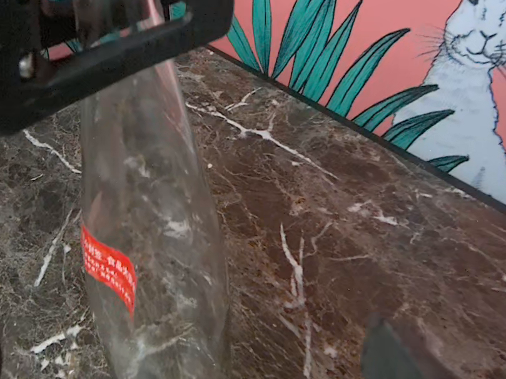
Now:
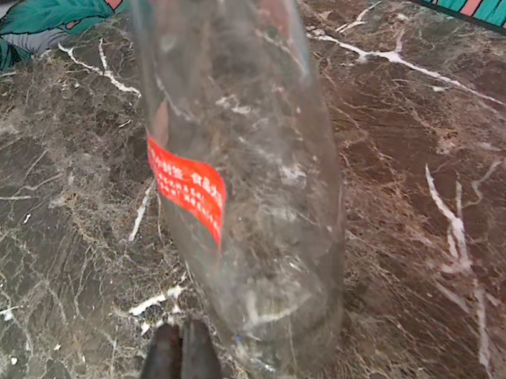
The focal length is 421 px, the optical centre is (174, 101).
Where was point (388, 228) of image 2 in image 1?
[249, 273]
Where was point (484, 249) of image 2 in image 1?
[314, 289]
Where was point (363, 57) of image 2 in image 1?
[243, 133]
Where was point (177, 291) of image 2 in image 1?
[76, 330]
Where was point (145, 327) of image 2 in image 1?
[45, 363]
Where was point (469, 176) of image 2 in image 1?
[310, 233]
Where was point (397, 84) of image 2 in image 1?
[266, 158]
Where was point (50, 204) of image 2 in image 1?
out of view
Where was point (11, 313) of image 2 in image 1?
out of view
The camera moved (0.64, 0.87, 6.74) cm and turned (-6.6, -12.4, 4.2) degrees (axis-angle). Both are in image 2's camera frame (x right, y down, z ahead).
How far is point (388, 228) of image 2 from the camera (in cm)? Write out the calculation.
Same point in image 1: (249, 273)
Lens distortion: small, but non-square pixels can throw off triangulation
Estimated depth ≈ 28.7 cm
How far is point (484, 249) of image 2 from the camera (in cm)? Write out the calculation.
Same point in image 1: (314, 289)
Lens distortion: small, but non-square pixels can throw off triangulation
Estimated depth ≈ 26.0 cm
